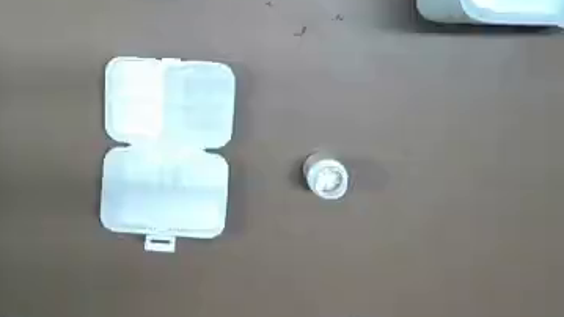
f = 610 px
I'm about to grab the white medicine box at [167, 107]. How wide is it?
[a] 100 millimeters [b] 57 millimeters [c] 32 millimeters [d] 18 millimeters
a
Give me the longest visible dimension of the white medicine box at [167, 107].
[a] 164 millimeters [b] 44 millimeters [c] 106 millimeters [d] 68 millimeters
a
